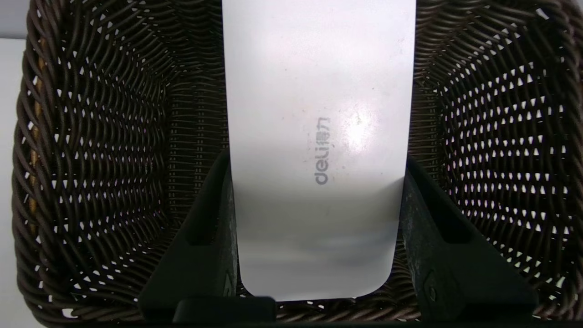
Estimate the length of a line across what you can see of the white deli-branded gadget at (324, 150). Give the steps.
Actual size ≈ 6.5 cm
Edges: (230, 150), (406, 150)
Apparent size = 406 - 230 = 176 px
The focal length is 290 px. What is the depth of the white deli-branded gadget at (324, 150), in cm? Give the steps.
Depth = focal length · actual size / apparent size = 290 · 6.5 / 176 = 10.7 cm
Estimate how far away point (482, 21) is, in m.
0.187
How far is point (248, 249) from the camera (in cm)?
11.7
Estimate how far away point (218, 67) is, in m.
0.242
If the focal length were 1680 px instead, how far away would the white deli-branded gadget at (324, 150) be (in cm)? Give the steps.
Depth = focal length · actual size / apparent size = 1680 · 6.5 / 176 = 62.0 cm
